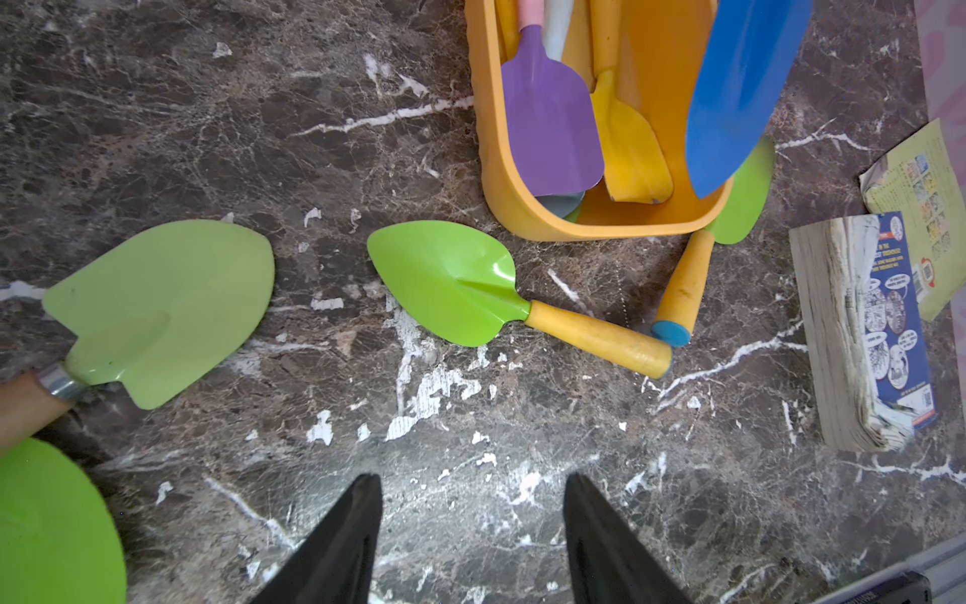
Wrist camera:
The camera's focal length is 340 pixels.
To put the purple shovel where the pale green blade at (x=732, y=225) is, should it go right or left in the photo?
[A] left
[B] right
B
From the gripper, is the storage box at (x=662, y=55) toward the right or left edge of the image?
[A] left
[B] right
B
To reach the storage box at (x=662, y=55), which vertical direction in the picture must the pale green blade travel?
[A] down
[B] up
B
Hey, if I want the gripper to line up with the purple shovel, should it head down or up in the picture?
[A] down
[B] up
B
